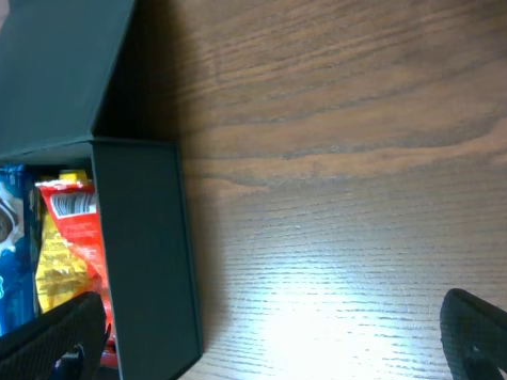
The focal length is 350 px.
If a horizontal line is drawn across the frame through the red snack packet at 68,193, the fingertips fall below it.
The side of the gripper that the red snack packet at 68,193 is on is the left.
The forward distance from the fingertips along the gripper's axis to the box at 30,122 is 17 cm.
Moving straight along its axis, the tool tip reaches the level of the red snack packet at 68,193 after 18 cm.
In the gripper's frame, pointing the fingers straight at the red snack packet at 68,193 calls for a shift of 16 cm left and 5 cm down.
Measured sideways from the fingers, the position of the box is 17 cm left.
